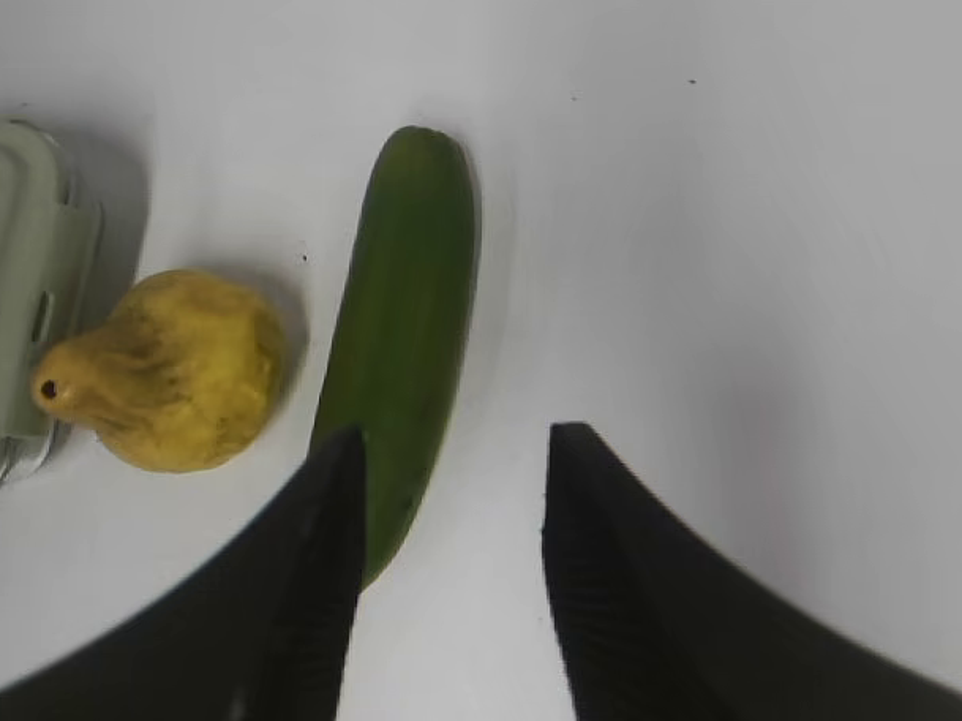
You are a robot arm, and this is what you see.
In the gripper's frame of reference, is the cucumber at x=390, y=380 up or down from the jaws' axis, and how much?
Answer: down: 2.5 inches
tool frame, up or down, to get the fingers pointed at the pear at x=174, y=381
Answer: down
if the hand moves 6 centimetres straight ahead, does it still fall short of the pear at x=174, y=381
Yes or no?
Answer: yes
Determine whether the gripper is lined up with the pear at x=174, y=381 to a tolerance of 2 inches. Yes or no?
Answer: no
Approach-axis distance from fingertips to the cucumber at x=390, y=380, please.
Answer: 5.6 inches
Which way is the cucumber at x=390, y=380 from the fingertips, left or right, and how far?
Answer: left: 0.8 inches
